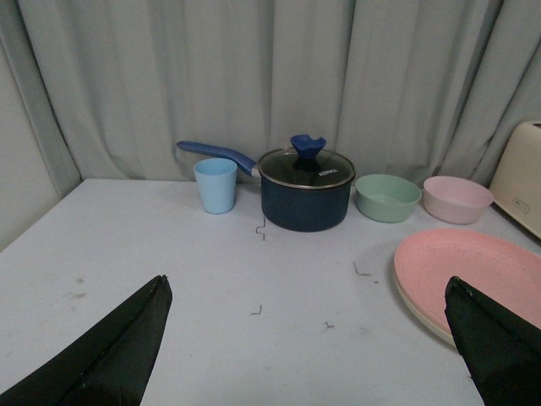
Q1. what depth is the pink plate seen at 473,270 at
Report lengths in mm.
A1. 488 mm

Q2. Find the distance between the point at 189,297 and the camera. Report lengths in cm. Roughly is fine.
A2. 44 cm

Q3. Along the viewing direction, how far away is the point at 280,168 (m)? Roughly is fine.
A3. 0.57 m

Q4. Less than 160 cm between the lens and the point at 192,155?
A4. yes

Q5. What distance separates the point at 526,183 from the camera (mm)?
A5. 580 mm

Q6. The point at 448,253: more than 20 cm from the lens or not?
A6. yes

